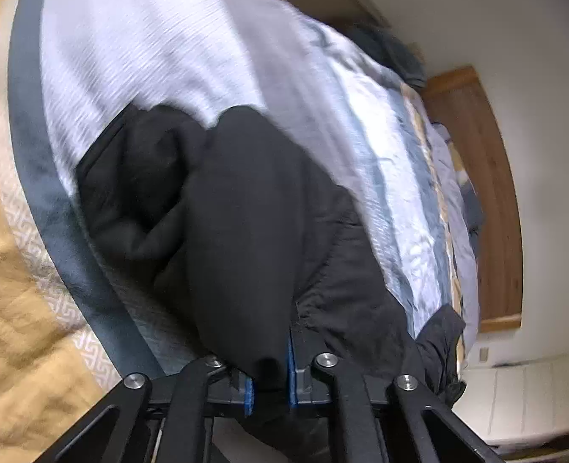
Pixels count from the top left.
Operator: How far away does the spot at pixel <383, 169> sit from the point where this was shot? (Unit: meters) No need to be exact.
Robot: 0.41
Operator: What's the spatial distance between the spot at pixel <334, 36> and the spot at pixel <258, 366>? (Unit: meters) No need to be exact.
Robot: 0.57
Operator: What is the Euclidean distance between the spot at pixel <383, 73> and the cuff at <130, 183>? (Unit: meters) No need to be exact.
Robot: 0.76
